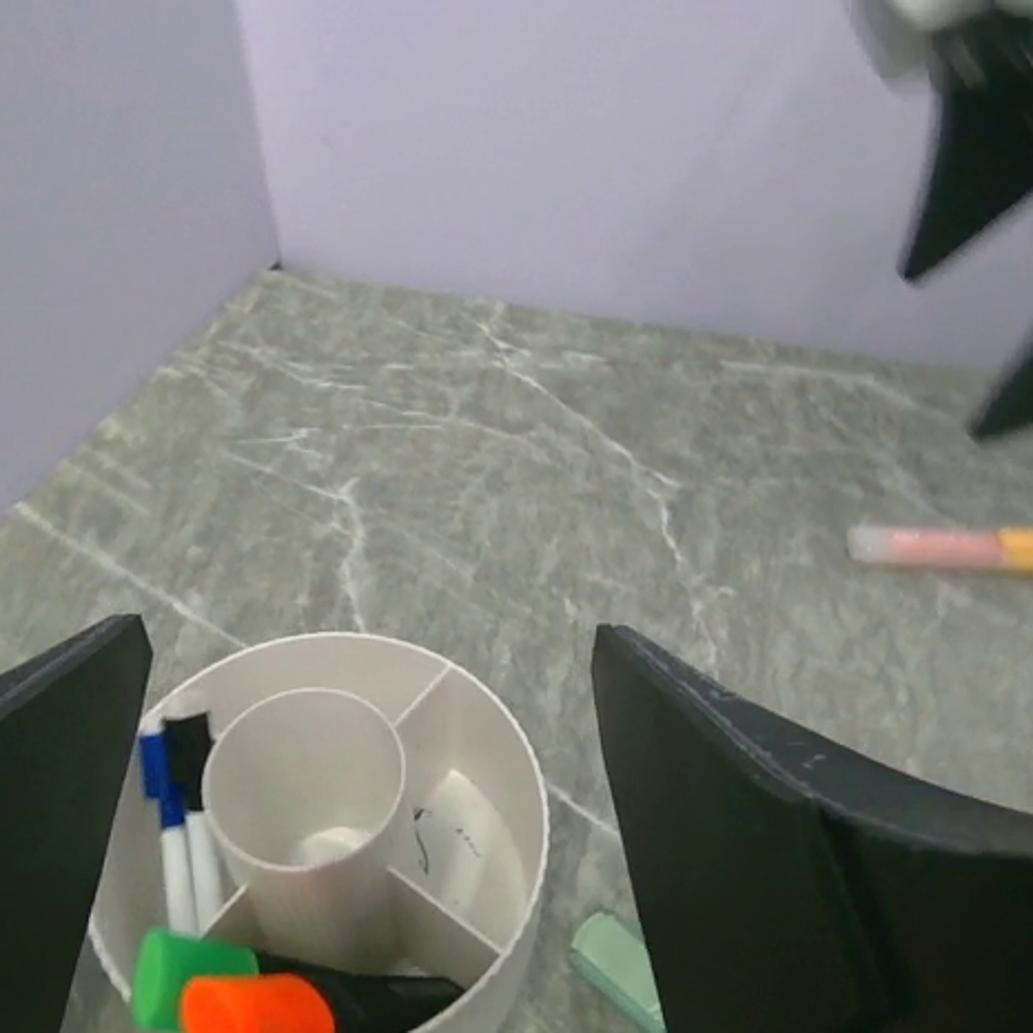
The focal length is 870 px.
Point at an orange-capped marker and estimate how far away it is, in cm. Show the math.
Position in the image: (244, 1018)
Opposite edges: (183, 1022), (331, 1015)
Span in the image = √((331 - 183)² + (1022 - 1015)²) = 148 px
Real span ≈ 4.0 cm
Depth = focal length × real span / span in the image = 870 × 4.0 / 148 = 23.5 cm
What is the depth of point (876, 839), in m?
0.062
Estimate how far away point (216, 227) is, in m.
0.687
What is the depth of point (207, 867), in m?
0.292
